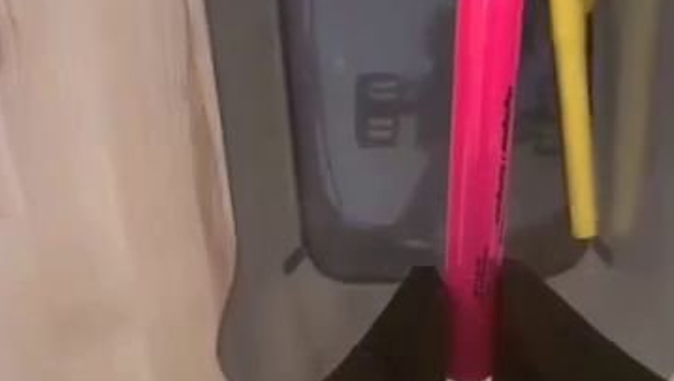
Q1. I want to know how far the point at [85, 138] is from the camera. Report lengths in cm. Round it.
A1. 27cm

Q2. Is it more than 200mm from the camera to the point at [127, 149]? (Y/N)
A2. Y

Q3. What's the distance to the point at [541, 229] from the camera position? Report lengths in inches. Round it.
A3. 10in

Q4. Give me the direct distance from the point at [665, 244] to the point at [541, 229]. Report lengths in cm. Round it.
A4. 5cm

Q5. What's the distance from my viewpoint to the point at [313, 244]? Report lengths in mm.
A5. 265mm

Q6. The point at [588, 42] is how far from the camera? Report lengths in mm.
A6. 220mm

